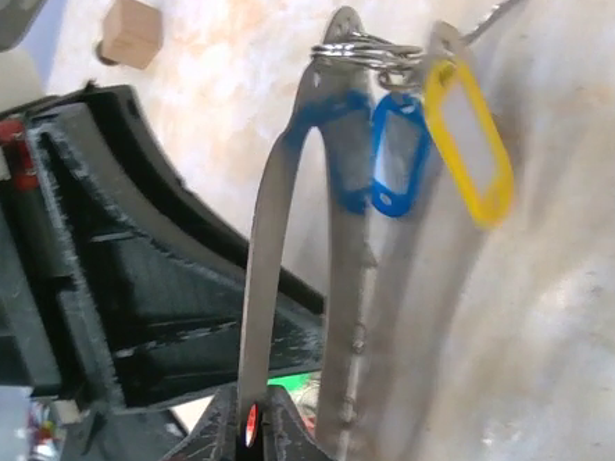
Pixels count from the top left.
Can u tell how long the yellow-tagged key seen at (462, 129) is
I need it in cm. About 5.0 centimeters.
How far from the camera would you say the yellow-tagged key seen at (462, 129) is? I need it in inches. I'd say 6.6 inches.
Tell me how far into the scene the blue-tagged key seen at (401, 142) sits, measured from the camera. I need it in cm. It's roughly 20.4 centimeters from the lens.
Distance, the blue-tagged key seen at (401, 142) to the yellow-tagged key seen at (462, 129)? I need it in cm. That's roughly 3.9 centimeters.
